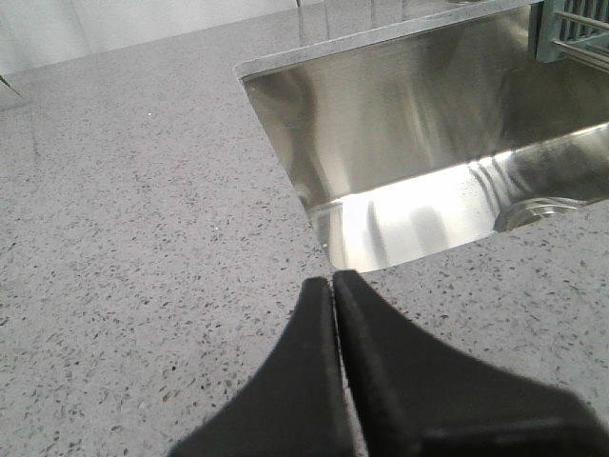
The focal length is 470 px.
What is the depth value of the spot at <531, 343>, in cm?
16.1 centimetres
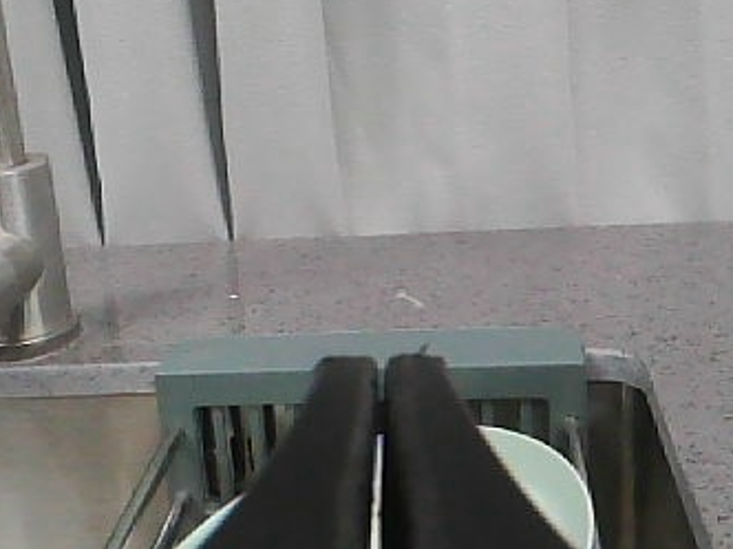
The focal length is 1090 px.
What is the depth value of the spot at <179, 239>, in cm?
70.2 centimetres
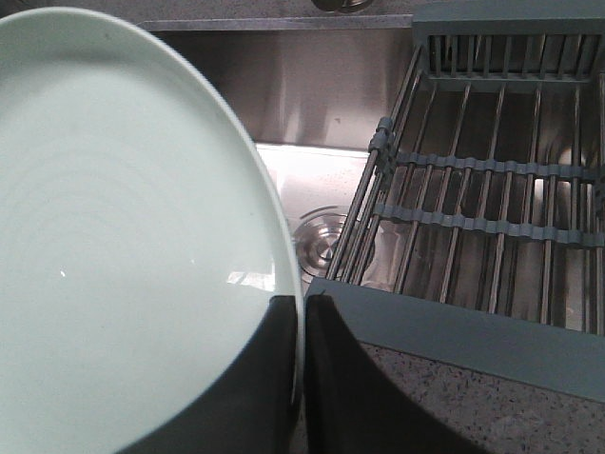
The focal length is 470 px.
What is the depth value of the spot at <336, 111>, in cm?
63.8 centimetres
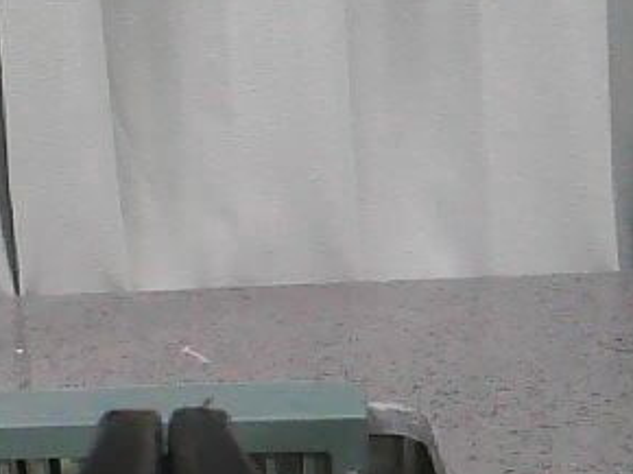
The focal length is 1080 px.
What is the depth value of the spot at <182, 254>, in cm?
69.1 centimetres
